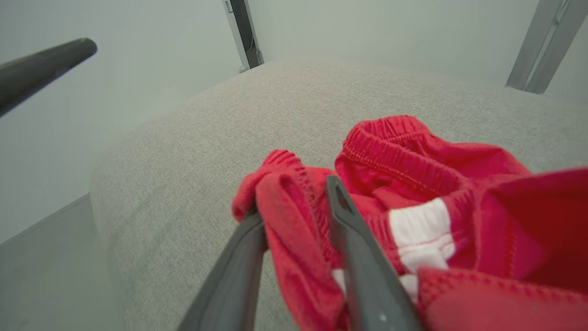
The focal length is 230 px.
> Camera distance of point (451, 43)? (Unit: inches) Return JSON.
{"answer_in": 21.5}
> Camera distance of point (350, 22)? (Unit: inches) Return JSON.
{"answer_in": 27.7}
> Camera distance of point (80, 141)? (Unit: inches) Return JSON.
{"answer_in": 24.9}
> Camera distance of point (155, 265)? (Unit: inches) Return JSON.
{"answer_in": 7.7}
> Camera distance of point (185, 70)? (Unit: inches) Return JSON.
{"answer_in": 30.2}
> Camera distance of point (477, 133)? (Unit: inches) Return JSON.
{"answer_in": 8.7}
